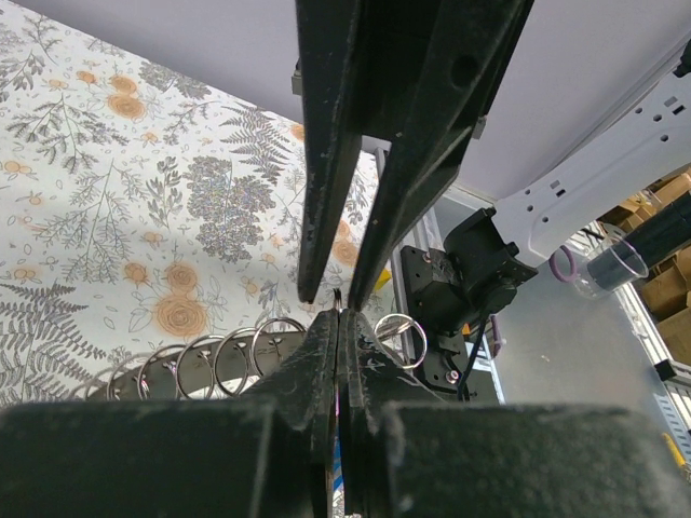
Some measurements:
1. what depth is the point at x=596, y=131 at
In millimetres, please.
Roughly 715 millimetres.
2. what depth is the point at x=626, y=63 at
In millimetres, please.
Roughly 649 millimetres.
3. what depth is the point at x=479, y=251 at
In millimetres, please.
Roughly 463 millimetres.
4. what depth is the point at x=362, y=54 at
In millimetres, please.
Roughly 142 millimetres.
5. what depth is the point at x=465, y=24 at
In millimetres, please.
Roughly 119 millimetres.
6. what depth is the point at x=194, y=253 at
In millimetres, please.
Roughly 453 millimetres.
